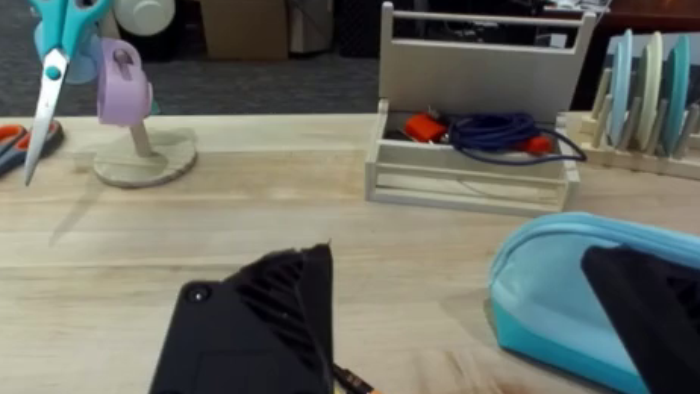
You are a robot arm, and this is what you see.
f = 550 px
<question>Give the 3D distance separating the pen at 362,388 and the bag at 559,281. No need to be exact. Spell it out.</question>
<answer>fourteen centimetres</answer>
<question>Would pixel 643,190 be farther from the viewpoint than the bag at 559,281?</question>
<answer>yes</answer>
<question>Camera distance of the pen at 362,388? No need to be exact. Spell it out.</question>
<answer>thirty-three centimetres</answer>
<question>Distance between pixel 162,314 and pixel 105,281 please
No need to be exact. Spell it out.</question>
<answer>six centimetres</answer>
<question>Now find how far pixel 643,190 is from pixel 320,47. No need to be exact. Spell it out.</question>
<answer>two hundred ninety-two centimetres</answer>
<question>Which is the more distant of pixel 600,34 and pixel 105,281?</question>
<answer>pixel 600,34</answer>
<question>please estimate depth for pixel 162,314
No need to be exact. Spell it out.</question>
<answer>thirty-nine centimetres</answer>
